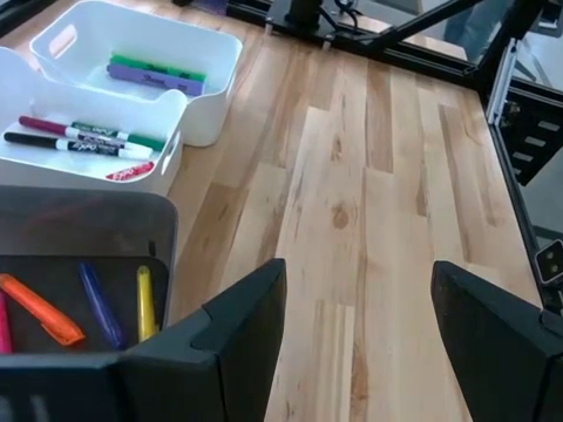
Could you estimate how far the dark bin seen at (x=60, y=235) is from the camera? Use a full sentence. The image puts the dark bin seen at (x=60, y=235) at a depth of 318 millimetres.
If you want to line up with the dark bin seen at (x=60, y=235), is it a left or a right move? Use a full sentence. In the photo, the dark bin seen at (x=60, y=235) is found to the left of the gripper.
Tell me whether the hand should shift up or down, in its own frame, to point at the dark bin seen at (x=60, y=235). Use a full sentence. In the gripper's own frame, the vertical direction toward the dark bin seen at (x=60, y=235) is down.
